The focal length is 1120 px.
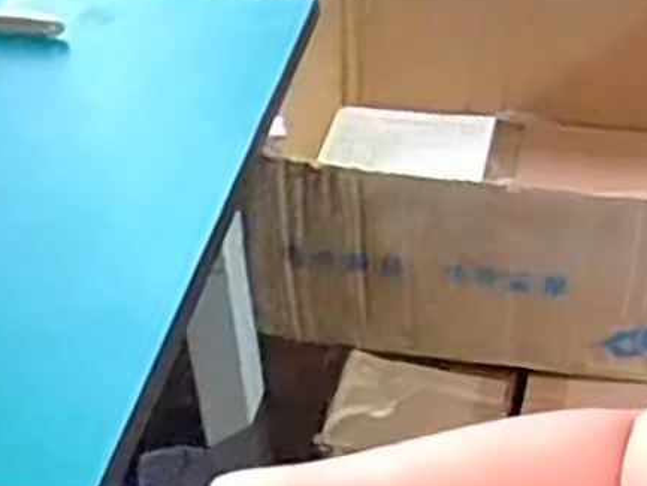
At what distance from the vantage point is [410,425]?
763 millimetres

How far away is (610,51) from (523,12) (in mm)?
97

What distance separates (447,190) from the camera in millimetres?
691

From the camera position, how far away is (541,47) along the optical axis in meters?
1.003

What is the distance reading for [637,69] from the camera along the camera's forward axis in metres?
1.016

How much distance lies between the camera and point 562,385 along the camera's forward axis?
2.584 feet

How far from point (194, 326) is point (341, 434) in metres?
0.130

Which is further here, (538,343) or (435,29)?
(435,29)

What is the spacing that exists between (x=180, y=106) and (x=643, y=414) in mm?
404

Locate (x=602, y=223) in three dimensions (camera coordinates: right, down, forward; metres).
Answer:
(0.173, -0.012, 0.685)

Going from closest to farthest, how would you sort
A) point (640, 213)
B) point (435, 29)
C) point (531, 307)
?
point (640, 213), point (531, 307), point (435, 29)

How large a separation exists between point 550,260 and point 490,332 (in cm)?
7.9

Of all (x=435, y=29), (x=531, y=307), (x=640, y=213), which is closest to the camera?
(x=640, y=213)

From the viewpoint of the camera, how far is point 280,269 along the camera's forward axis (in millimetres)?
782

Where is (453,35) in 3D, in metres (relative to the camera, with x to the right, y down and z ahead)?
(0.116, -0.185, 1.004)

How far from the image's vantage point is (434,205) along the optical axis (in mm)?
699

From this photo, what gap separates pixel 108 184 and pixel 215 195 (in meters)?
0.067

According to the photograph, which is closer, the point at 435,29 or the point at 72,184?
the point at 72,184

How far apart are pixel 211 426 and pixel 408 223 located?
237mm

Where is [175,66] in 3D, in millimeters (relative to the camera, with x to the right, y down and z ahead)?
(-88, -106, 694)

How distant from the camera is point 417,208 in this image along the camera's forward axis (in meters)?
0.701

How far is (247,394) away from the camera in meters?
0.830

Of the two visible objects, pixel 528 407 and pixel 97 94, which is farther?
pixel 528 407
